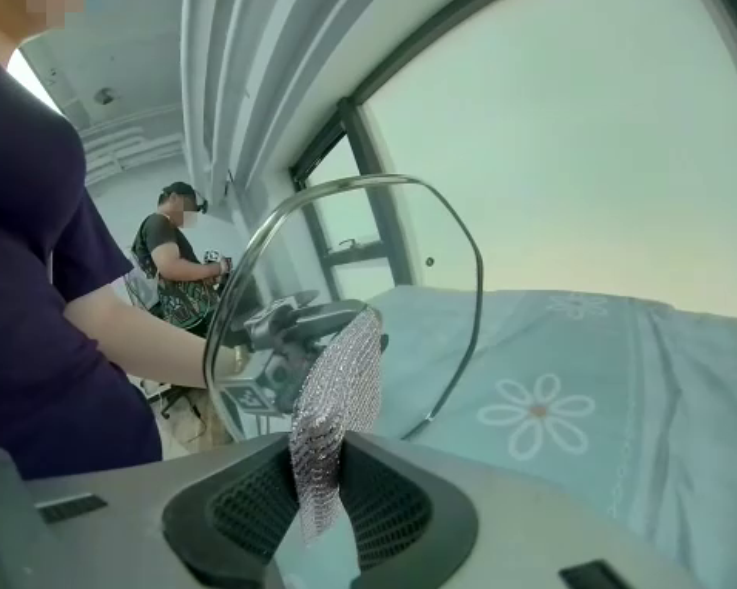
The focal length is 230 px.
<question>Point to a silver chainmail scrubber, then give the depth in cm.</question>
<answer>(330, 404), 8.4 cm</answer>
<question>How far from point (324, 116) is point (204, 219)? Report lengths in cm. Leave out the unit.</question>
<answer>197.3</answer>
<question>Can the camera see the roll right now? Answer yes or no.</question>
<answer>no</answer>
